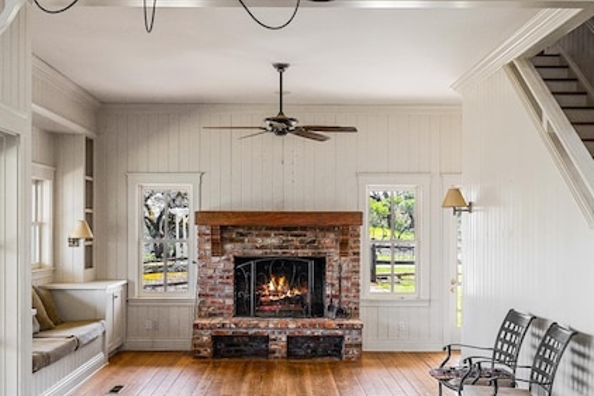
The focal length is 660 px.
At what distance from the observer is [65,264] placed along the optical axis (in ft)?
26.1

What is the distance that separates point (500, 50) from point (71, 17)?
11.7ft

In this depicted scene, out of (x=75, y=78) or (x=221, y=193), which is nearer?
(x=75, y=78)

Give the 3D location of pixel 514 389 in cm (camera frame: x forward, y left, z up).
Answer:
(459, -151, -133)

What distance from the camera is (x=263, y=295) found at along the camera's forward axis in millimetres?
8482

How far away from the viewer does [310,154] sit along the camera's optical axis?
28.5 feet

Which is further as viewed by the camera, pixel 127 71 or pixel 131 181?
pixel 131 181

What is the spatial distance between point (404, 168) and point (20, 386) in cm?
585

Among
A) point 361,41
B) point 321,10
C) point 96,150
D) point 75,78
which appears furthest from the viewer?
point 96,150

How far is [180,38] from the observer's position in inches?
222

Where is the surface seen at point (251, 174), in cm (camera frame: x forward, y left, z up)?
(865, 60, 31)

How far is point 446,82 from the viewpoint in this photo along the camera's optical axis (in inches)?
292

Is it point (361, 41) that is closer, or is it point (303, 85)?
point (361, 41)

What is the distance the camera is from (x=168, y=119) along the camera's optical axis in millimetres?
8655

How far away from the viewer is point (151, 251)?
871 cm

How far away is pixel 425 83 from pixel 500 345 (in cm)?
321

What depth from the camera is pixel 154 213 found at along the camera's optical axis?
28.7ft

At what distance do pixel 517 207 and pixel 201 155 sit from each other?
435cm

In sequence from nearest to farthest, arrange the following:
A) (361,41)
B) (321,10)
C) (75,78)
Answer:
(321,10)
(361,41)
(75,78)

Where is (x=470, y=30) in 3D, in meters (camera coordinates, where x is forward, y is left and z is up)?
(5.47, -1.40, 1.34)

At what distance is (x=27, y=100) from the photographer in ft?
14.1

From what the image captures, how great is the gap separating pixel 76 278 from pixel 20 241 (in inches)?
159

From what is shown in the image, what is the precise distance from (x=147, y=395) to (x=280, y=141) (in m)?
3.79
